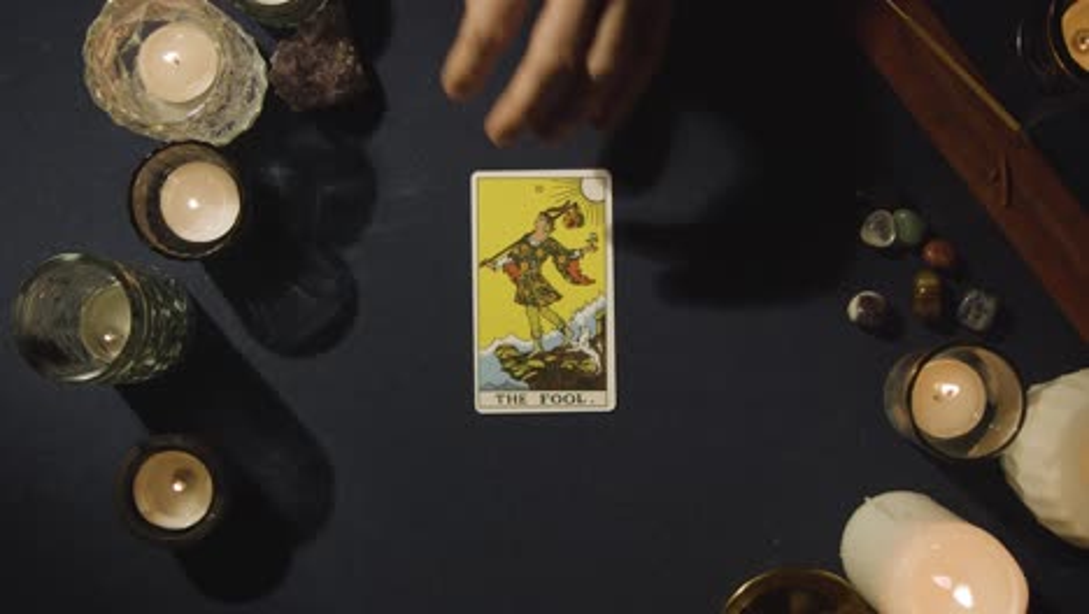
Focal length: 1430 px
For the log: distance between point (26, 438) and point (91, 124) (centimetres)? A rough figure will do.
16 cm.
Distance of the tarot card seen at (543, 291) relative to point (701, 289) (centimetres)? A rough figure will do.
8 cm.
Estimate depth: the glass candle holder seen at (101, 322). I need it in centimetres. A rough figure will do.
68 cm.
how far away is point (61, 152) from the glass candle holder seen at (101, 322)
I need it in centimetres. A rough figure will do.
9 cm.
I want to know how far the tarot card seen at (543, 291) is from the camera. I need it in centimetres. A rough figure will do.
71 cm.
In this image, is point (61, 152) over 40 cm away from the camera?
Yes.
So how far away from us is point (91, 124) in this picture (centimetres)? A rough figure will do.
71 cm.
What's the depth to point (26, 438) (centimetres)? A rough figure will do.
70 cm.
